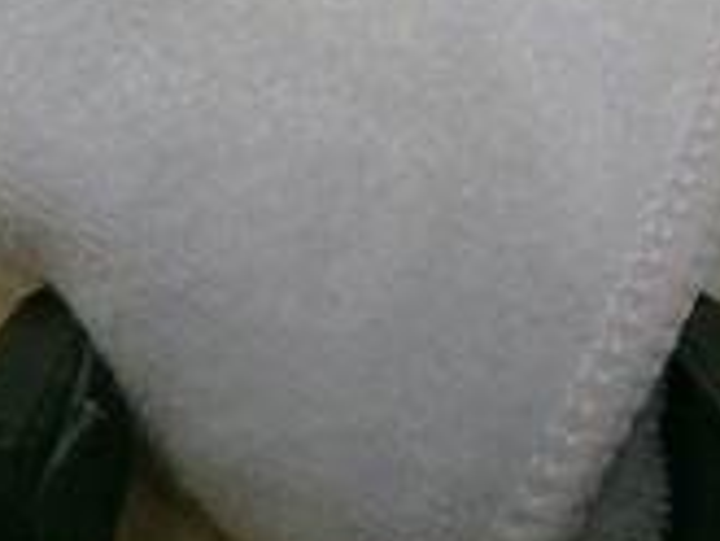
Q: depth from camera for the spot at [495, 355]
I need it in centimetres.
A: 8.4 centimetres
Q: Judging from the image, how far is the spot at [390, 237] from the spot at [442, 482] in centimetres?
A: 2.2 centimetres
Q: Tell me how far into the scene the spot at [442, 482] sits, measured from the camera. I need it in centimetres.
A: 8.1 centimetres
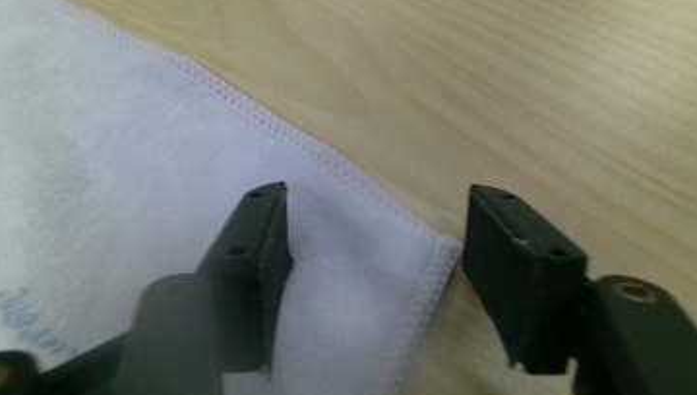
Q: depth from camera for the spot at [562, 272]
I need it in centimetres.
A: 6.8 centimetres
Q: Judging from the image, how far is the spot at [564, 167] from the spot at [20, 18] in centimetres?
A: 19.9 centimetres
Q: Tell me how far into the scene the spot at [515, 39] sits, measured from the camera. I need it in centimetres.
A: 14.9 centimetres
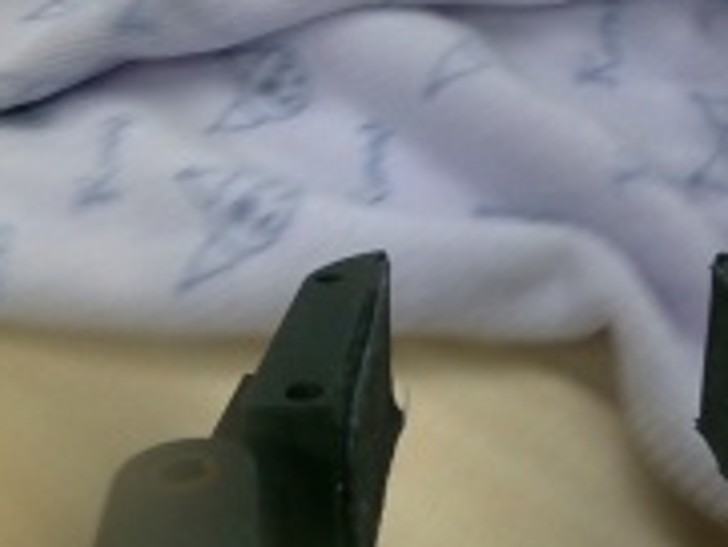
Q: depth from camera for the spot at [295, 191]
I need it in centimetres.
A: 17.5 centimetres
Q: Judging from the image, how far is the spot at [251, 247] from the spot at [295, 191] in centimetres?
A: 1.5 centimetres
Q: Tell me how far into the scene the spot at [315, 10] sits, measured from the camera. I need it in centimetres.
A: 19.0 centimetres
